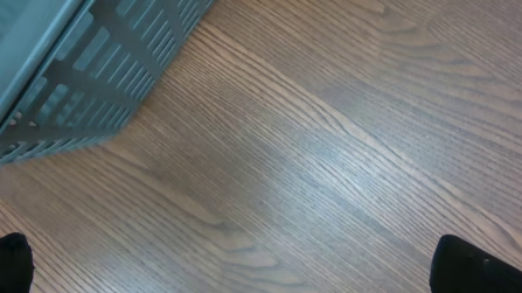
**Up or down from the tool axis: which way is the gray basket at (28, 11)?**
Up

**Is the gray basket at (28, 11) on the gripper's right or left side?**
Left

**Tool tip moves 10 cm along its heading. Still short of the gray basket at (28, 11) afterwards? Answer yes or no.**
No

